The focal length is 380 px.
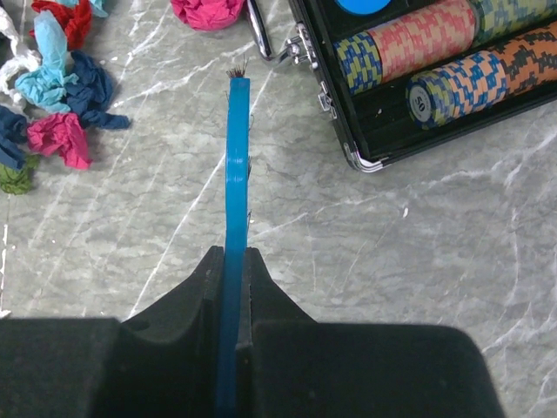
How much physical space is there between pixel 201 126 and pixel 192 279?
0.736 feet

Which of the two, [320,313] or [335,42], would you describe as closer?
[335,42]

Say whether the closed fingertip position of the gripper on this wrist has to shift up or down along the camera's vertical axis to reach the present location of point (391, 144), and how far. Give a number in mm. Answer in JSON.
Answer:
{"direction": "up", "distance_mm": 67}

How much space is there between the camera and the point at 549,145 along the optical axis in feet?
1.069

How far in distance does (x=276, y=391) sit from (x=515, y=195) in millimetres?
359

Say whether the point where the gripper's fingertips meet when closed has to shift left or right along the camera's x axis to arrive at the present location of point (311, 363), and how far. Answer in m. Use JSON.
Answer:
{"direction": "right", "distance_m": 0.020}

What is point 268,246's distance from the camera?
324 mm

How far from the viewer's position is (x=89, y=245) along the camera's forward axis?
31.6 centimetres

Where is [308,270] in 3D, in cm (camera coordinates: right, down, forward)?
(2.5, 5.3, 32.8)

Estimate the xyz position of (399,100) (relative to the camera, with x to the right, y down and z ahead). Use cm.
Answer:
(9.4, -8.5, 30.5)

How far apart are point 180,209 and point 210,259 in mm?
202

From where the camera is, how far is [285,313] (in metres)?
0.082

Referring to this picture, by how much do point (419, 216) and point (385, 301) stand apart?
79mm

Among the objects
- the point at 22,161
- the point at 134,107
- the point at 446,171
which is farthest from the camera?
the point at 446,171

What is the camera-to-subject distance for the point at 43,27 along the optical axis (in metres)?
0.255

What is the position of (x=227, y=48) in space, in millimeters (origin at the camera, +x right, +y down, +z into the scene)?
(-42, -130, 302)

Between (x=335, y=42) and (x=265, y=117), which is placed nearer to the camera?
(x=335, y=42)

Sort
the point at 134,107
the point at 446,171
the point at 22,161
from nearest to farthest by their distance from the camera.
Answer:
1. the point at 22,161
2. the point at 134,107
3. the point at 446,171

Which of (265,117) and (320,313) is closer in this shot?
(265,117)

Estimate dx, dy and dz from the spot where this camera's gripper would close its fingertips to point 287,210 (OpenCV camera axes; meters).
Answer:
(0.024, -0.017, 0.173)

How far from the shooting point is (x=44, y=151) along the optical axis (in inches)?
11.29

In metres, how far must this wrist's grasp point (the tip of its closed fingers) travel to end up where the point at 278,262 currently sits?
0.181

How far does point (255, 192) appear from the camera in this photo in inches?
12.51

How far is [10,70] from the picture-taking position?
28.5 centimetres

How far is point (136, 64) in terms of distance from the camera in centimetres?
29.9

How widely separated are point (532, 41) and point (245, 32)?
204 millimetres

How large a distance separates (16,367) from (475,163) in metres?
0.351
